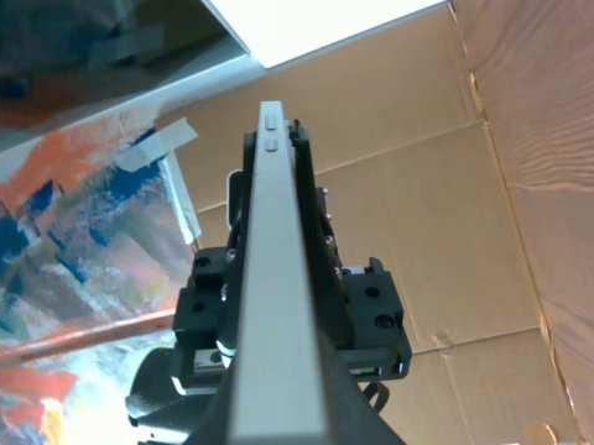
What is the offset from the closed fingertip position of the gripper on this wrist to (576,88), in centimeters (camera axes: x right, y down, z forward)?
(29.2, -17.3, 33.0)

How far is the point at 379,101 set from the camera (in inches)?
28.92

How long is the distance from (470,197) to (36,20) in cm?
94.9

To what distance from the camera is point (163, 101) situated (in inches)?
31.28

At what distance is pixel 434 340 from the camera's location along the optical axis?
76.7cm

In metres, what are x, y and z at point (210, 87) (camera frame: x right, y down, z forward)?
(-0.169, -0.265, 0.776)

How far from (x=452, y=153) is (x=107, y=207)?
697 mm

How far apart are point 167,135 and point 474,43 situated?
22.70 inches

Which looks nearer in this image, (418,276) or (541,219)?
(541,219)

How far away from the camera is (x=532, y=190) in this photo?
61.4 centimetres

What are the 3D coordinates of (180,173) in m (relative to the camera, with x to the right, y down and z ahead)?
(-0.238, -0.099, 0.804)

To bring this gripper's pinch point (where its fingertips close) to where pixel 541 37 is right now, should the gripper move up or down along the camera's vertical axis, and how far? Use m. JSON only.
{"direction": "up", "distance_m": 0.241}

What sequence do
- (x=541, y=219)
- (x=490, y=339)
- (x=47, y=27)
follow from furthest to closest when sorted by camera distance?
(x=47, y=27), (x=490, y=339), (x=541, y=219)

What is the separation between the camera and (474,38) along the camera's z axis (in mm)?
649

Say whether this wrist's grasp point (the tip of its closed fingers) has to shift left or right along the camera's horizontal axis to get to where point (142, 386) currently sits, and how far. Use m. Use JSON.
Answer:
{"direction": "left", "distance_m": 0.085}

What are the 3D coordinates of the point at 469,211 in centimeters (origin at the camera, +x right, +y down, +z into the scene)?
(30.7, -1.9, 73.4)

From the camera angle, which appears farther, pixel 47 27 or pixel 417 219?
pixel 47 27

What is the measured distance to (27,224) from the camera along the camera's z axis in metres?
0.872

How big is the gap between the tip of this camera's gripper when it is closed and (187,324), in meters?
0.091

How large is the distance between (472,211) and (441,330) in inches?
8.94

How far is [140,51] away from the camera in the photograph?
789mm

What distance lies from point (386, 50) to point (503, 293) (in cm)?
48.4

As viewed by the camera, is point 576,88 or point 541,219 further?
point 541,219

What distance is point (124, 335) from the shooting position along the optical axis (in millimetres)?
860

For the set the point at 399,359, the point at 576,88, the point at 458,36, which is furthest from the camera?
the point at 458,36

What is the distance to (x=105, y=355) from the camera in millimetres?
873

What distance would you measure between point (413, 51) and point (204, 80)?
39.2 centimetres
